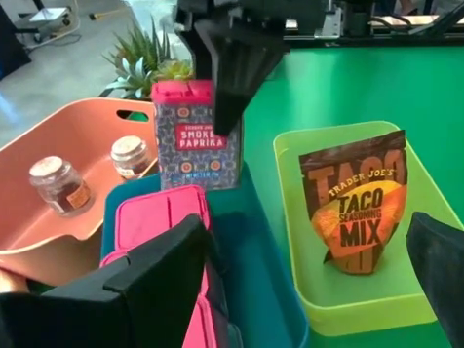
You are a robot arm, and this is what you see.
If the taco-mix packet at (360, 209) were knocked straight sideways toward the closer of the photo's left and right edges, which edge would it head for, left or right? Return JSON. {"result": "right"}
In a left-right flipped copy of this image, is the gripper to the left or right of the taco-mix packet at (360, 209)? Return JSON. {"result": "right"}
